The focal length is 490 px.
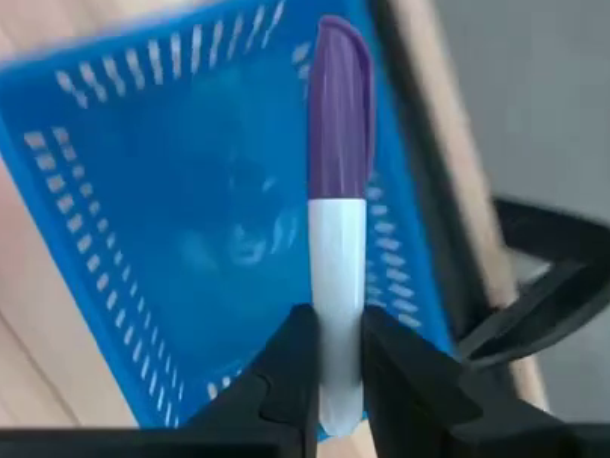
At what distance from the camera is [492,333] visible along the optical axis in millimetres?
234

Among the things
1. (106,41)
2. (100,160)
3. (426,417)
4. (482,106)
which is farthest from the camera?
(482,106)

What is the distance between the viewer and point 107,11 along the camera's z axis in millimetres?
177

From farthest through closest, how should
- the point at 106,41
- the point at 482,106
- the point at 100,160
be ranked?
the point at 482,106 > the point at 100,160 > the point at 106,41

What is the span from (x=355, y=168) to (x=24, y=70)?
0.312ft

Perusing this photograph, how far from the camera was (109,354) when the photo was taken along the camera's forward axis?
150 millimetres

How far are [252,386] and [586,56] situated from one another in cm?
144.1

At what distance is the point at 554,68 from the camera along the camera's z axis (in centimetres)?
121.8

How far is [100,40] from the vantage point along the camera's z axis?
0.417 feet

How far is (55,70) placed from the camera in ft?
0.438

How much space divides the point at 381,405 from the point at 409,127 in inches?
5.73

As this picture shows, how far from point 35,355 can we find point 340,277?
16.1 centimetres

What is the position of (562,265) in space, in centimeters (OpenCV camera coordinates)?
(12.1, 1.7, 23.4)

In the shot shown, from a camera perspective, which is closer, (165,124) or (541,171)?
(165,124)

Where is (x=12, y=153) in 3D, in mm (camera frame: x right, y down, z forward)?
(-80, -21, 131)

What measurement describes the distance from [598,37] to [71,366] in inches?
56.35

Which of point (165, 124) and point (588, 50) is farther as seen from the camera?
point (588, 50)

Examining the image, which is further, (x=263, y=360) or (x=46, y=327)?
(x=46, y=327)

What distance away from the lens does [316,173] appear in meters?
0.099

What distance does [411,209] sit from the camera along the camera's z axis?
0.554 feet

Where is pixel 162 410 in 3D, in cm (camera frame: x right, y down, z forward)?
(-5.1, 6.5, 17.3)

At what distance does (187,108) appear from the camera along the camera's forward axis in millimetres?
195

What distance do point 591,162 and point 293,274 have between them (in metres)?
1.339
